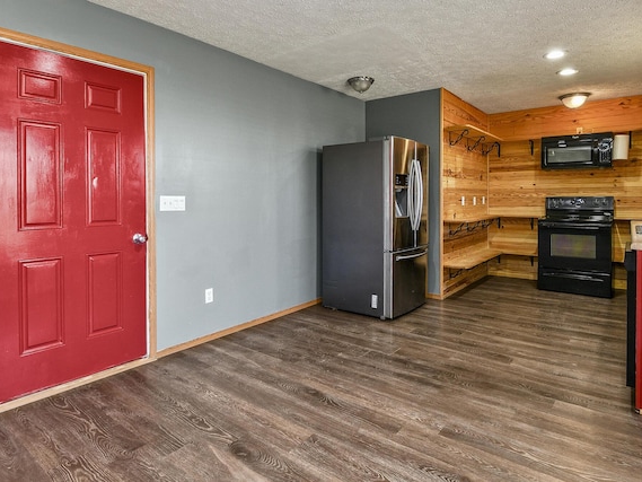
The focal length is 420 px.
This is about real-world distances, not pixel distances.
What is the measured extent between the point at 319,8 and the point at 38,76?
1738 mm

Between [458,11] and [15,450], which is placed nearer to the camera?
[15,450]

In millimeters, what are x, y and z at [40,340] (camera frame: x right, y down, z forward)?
(-1654, 585, 2486)

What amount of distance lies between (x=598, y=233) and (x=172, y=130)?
4.80 m

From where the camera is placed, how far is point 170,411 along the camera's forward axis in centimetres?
233

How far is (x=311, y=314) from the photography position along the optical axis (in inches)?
168

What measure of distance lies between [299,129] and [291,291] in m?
1.66

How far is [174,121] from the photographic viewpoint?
3134 millimetres

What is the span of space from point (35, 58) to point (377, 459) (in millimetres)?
2803

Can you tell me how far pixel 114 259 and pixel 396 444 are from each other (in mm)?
2108

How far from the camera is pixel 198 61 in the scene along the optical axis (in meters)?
3.30

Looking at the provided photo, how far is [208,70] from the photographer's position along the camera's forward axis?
337 cm

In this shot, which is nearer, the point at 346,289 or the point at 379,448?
the point at 379,448

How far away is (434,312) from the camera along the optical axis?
4.35 metres

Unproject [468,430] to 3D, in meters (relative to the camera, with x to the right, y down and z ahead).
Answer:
(0.74, 0.95, 2.13)

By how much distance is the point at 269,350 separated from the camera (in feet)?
10.7

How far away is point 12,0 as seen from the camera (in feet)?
7.60

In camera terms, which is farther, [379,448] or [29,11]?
[29,11]

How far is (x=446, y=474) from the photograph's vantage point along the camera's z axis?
1.78 meters

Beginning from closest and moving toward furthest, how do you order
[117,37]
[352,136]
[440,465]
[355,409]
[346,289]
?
[440,465], [355,409], [117,37], [346,289], [352,136]

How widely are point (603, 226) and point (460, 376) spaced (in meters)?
3.38

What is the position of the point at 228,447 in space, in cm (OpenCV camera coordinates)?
(-44, 97, 199)

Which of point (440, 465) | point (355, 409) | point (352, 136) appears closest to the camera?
point (440, 465)
